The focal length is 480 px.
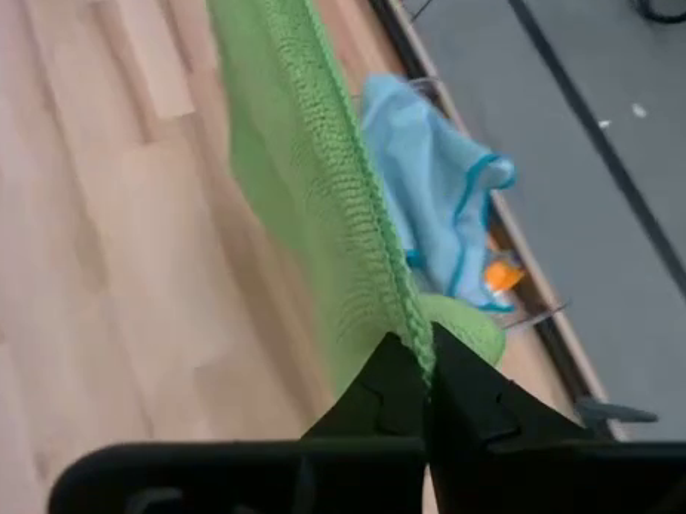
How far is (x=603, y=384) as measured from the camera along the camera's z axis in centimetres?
137.8

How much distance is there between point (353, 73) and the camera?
0.594m

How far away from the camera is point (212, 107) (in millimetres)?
555

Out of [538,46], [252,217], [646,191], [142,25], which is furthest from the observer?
[538,46]

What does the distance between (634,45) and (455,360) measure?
2.386 m

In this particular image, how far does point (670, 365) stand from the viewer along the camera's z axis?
1433 mm

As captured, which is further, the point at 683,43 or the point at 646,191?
the point at 683,43

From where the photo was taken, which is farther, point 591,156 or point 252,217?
point 591,156

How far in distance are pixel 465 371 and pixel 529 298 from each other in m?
0.467

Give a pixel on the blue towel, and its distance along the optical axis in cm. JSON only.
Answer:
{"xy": [428, 181], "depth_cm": 46.2}

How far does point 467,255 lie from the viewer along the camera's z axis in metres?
0.470

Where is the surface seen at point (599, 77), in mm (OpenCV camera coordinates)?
(1021, -714, 1823)

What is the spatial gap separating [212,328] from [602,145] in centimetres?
170.3

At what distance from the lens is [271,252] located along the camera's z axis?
0.506m

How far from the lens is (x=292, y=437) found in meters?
0.449

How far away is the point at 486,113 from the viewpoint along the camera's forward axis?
165.4 cm

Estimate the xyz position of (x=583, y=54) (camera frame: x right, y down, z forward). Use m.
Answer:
(0.972, -0.822, 1.859)

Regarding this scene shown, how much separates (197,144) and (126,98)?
0.314 feet
